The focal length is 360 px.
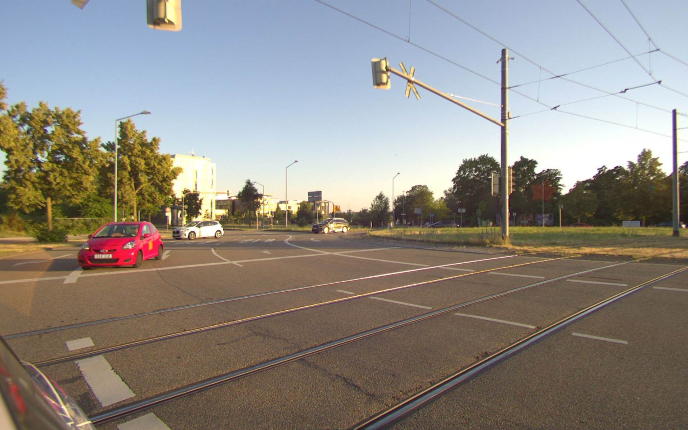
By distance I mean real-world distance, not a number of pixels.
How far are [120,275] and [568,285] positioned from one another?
1106cm

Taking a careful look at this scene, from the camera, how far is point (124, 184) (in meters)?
31.8

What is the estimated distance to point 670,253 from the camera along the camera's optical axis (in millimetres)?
12482

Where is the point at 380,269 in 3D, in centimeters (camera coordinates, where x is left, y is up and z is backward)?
(-119, -154, -1015)

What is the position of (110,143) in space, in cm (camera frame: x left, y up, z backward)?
(2103, 631, -3289)

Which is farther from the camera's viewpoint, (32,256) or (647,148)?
(647,148)

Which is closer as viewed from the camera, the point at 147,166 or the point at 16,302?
the point at 16,302

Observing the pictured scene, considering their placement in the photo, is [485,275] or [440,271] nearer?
[485,275]

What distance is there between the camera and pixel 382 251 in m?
15.6

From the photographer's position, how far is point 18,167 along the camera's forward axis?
22.2 metres

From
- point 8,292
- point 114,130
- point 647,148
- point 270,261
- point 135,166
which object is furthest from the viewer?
point 647,148

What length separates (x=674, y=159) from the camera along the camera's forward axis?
969 inches

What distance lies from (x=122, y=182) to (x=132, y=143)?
4.57 metres

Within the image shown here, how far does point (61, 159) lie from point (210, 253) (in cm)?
1498

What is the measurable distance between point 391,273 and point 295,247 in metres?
9.83

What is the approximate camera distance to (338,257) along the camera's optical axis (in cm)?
1326

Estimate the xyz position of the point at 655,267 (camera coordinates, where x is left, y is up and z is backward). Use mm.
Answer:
(-8562, -1419, -9664)

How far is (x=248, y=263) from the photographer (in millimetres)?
11895

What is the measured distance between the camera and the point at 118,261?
11144mm

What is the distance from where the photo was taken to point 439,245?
16.9 meters

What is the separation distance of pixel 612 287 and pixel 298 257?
952 centimetres

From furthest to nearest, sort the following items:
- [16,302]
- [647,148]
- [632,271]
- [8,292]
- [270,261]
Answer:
[647,148], [270,261], [632,271], [8,292], [16,302]

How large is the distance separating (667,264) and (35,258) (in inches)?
879
